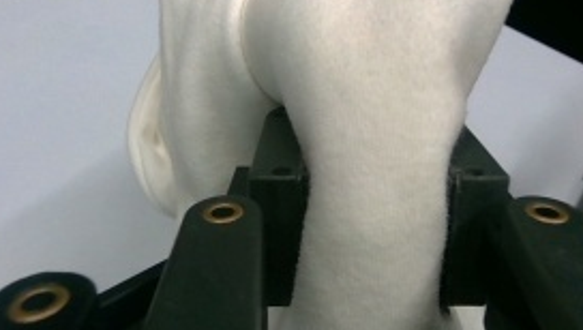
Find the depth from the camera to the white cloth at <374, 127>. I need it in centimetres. 7.9 centimetres
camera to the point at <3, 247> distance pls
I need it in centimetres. 20.5 centimetres
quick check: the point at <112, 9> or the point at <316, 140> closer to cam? the point at <316, 140>
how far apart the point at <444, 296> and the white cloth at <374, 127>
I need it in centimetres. 3.5 centimetres
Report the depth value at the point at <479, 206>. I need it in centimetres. 7.9 centimetres
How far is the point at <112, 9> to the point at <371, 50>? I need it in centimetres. 29.3 centimetres
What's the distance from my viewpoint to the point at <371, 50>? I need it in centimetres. 7.8 centimetres
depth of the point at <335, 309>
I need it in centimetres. 8.3 centimetres
